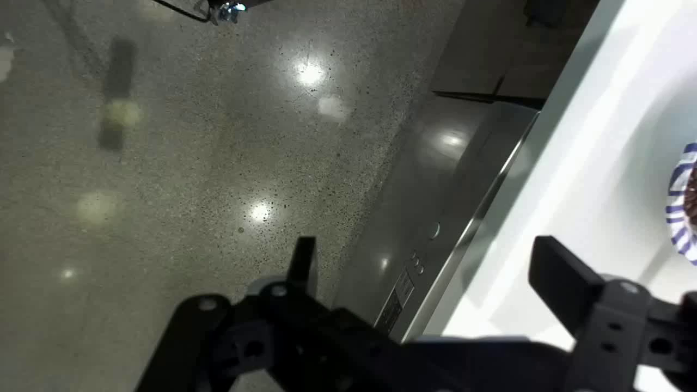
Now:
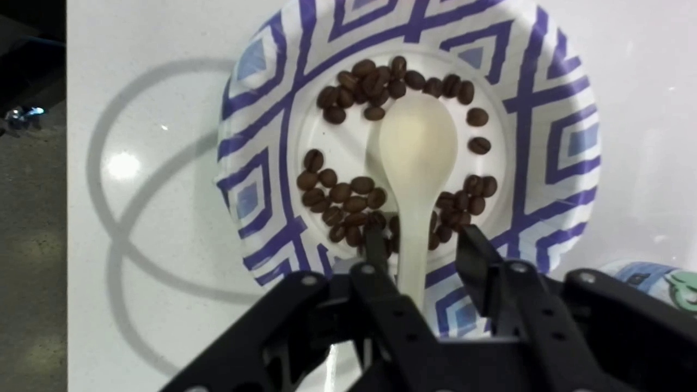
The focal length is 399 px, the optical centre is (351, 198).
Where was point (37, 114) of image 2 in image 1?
[238, 10]
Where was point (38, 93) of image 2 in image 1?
out of view
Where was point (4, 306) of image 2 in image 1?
[163, 162]
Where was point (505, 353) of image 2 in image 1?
on the gripper
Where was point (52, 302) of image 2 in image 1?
[200, 171]
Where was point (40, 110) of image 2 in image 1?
[242, 6]
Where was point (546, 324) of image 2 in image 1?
on the gripper
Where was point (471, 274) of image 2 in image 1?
on the gripper
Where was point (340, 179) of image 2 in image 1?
out of view
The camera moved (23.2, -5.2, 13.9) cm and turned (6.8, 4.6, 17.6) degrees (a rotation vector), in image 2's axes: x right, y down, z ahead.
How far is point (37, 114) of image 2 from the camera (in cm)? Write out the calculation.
Match in image 1: (238, 10)
Lens distortion: small
Corrected for the turn = (238, 10) rotated by (-6.8, -4.6, -17.6) degrees = (164, 106)
Disparity in x = 164 − 37 = 127 px
Pixels from centre = 164 − 351 = -187 px
Depth = (focal length × move right − pixels from centre × move ahead) ÷ disparity = (399 × 23.2 − (-187) × 13.9) ÷ 127 = (9256.8 − (-2599.3)) ÷ 127 = 11856.1 ÷ 127 = 93.4 cm
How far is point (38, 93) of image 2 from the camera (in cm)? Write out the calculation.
Match in image 1: out of view, so can't triangulate
Estimated depth ≈ 85.7 cm
